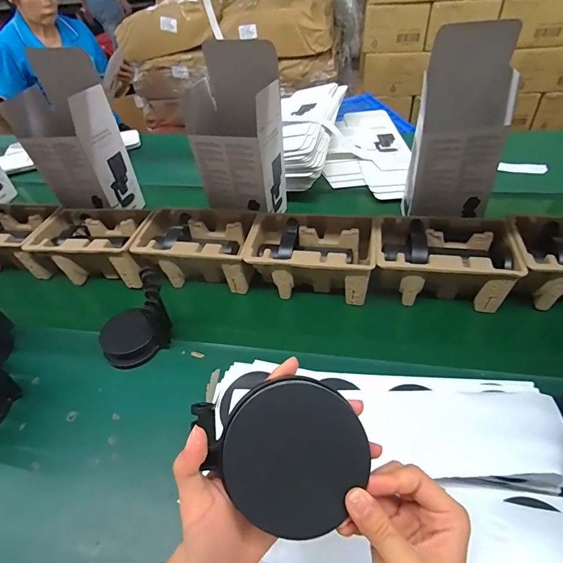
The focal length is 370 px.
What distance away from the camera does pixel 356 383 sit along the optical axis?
0.49 m

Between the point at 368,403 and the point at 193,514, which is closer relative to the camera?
the point at 193,514

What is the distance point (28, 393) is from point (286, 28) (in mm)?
1761

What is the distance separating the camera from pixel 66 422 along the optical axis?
0.57m

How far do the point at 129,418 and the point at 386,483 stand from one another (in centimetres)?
44.7

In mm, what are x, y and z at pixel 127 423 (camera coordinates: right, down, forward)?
(-233, 215, 557)

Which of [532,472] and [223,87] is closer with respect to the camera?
[532,472]

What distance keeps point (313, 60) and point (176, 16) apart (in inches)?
26.39

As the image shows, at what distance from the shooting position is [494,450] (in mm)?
400

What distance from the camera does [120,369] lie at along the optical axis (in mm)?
612

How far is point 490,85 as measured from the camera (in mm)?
654

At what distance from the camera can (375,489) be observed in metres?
0.24

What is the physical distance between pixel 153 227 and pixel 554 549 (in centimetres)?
74.8

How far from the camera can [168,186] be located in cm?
114.6

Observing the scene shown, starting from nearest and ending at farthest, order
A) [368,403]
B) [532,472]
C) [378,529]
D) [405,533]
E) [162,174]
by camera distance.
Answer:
[378,529]
[405,533]
[532,472]
[368,403]
[162,174]

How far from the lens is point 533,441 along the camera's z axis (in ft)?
1.32

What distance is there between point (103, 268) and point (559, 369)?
0.89 metres

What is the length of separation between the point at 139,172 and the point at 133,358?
77.8 cm

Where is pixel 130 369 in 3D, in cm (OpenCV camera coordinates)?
(-25.3, 14.7, 61.5)

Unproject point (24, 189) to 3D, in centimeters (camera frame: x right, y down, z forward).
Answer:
(-83.4, -29.7, 119.1)

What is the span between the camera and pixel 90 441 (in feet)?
1.78

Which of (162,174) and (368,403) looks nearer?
(368,403)

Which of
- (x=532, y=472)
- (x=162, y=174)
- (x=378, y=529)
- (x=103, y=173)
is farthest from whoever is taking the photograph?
(x=162, y=174)
